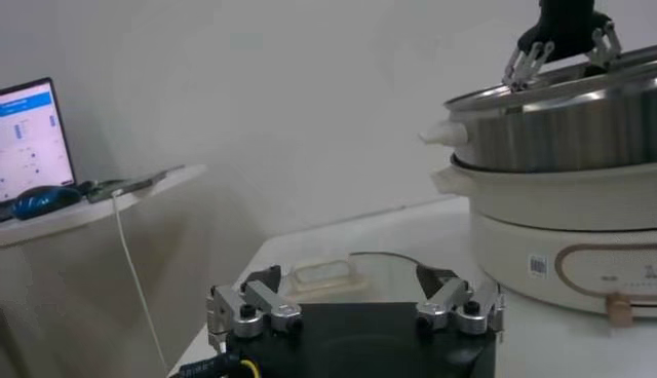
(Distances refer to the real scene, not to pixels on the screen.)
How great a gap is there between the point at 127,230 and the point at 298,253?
496 mm

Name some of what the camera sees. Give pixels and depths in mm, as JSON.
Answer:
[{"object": "cover", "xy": [394, 269], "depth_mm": 499}, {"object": "laptop screen", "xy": [29, 139], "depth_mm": 727}, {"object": "steamer", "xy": [554, 134], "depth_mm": 278}]

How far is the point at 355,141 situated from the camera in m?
0.738

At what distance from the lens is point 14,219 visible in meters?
0.484

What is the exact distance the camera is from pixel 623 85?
244 mm

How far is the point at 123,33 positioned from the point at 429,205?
0.767 metres

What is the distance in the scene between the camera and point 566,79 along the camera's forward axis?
0.458m

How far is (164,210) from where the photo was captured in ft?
2.742

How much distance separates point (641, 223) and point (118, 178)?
94.9 cm

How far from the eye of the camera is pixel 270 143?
761 millimetres

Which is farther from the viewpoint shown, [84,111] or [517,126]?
[84,111]

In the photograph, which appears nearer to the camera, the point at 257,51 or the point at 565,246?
the point at 565,246

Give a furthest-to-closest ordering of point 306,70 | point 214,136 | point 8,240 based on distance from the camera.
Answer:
point 214,136
point 306,70
point 8,240

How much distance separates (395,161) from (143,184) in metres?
0.489

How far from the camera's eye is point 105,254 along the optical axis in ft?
2.940

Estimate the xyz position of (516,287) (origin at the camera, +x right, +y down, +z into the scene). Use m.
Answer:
(0.201, 0.098, 0.359)

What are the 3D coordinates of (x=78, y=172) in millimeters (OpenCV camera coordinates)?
(-624, -56, 836)

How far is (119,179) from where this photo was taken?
0.826 m
